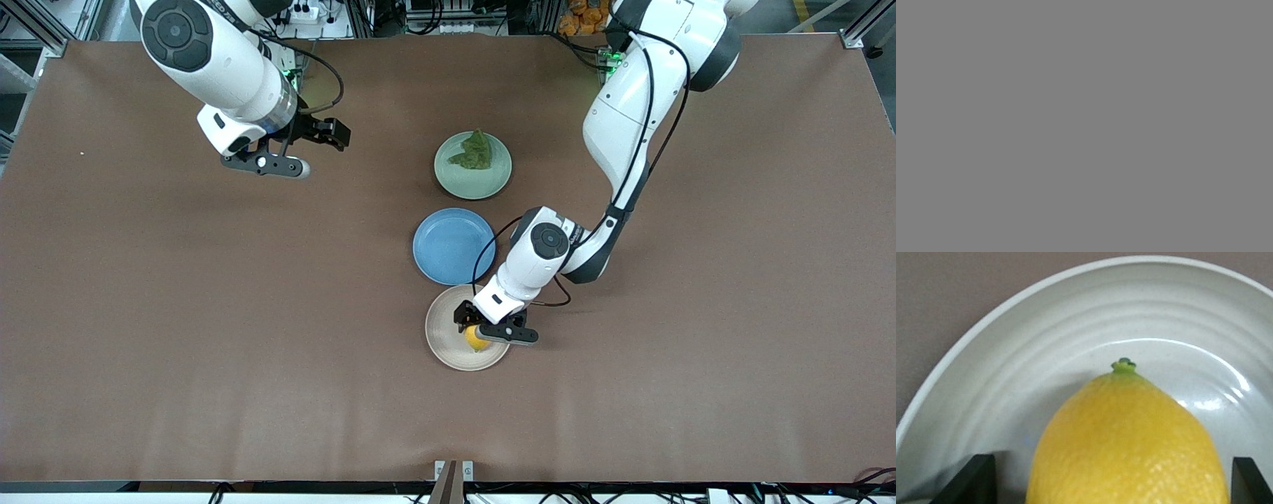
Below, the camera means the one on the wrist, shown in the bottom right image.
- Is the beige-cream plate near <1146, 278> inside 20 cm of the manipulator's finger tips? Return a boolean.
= True
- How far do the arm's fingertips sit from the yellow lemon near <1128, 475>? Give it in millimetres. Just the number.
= 67
